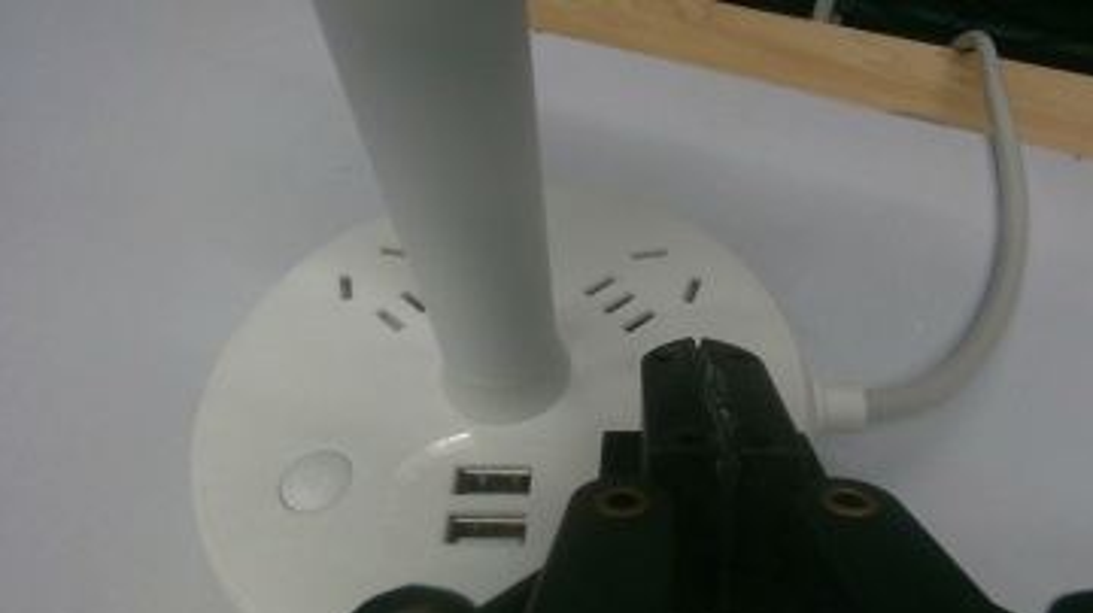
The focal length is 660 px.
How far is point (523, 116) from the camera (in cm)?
8.1
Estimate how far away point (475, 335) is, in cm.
10.5
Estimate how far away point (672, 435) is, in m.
0.080
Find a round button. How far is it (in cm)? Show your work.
Position in the image: (317, 477)
Edge pixels: (280, 480), (350, 480)
Apparent size = 350 − 280 = 70 px
True size ≈ 1.2 cm
Depth = focal length × true size / apparent size = 660 × 1.2 / 70 = 11.3 cm
